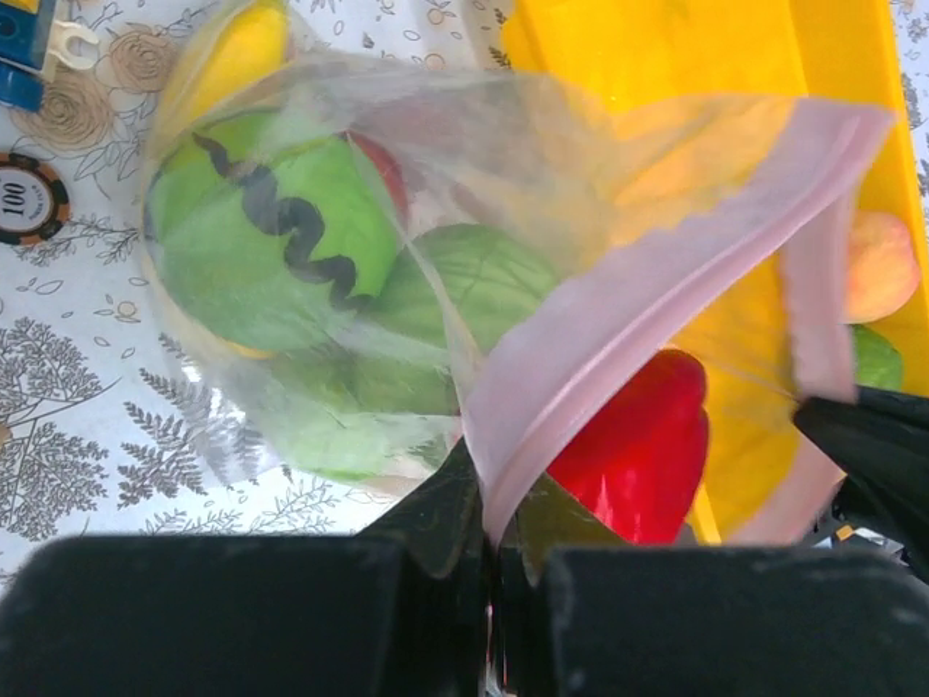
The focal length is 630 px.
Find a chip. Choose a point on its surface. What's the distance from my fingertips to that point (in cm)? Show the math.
Where the fingertips would meet: pixel (494, 433), depth: about 14.9 cm
Chip: pixel (10, 189), depth: about 27.1 cm
Ahead = object depth - fingertip depth = 27.1 - 14.9 = 12.2 cm
Right of the fingertips: about -21.4 cm
Down from the fingertips: about -9.1 cm
Straight-line distance = sqrt(ahead^2 + right^2 + down^2) = sqrt(12.2^2 + (-21.4)^2 + (-9.1)^2) = 26.3 cm
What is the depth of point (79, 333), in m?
0.29
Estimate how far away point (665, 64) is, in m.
0.40
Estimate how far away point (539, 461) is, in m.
0.10
